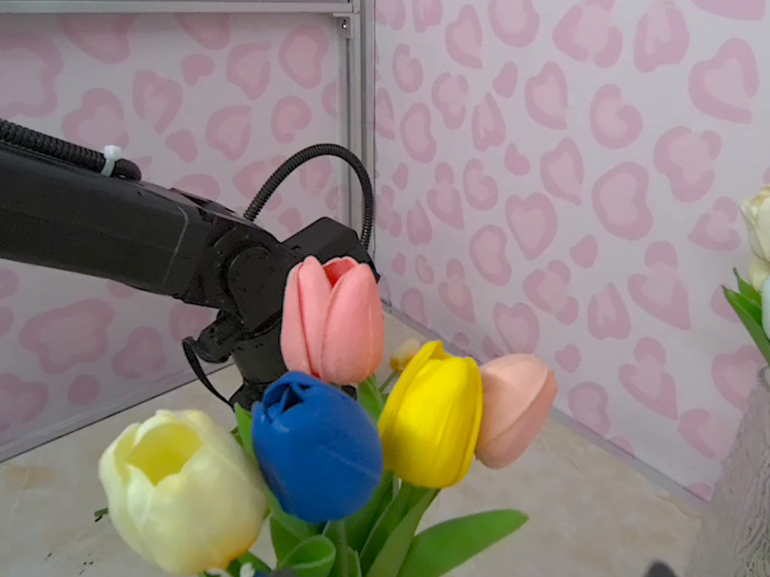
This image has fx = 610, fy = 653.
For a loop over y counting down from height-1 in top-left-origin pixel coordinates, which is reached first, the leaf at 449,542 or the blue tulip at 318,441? The leaf.
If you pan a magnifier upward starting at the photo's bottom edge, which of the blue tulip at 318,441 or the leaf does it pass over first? The leaf.
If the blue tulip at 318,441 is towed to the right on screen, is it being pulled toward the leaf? Yes.
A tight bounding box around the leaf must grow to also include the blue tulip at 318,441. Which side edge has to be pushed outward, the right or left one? Left.
